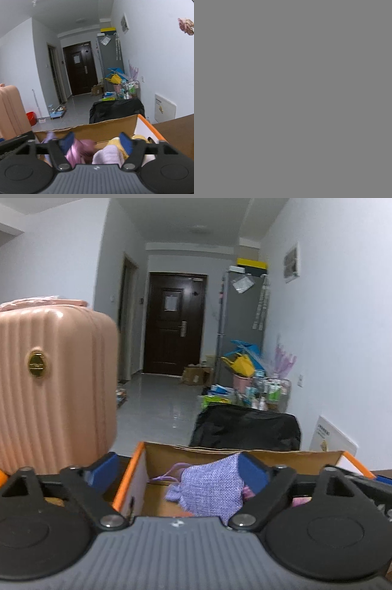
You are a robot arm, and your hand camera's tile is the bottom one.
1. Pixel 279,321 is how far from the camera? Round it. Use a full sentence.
The z-distance from the camera to pixel 279,321 is 83 inches.
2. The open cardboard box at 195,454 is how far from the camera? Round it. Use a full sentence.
The z-distance from the camera to the open cardboard box at 195,454 is 11 inches.
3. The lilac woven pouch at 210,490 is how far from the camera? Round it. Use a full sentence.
The z-distance from the camera to the lilac woven pouch at 210,490 is 9 inches.
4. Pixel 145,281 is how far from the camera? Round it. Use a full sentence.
The z-distance from the camera to pixel 145,281 is 156 inches.
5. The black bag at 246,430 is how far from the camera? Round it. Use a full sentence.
The z-distance from the camera to the black bag at 246,430 is 39 inches.
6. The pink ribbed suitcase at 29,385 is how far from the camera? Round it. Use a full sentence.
The z-distance from the camera to the pink ribbed suitcase at 29,385 is 7 inches.
